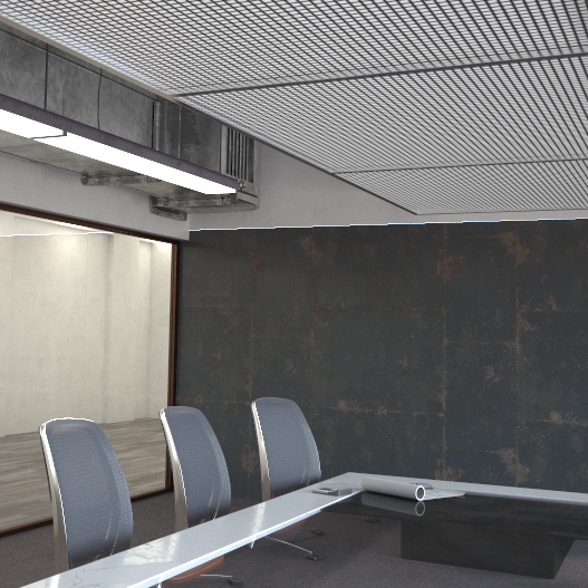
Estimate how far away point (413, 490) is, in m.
4.943
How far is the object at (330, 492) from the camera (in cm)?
488.7
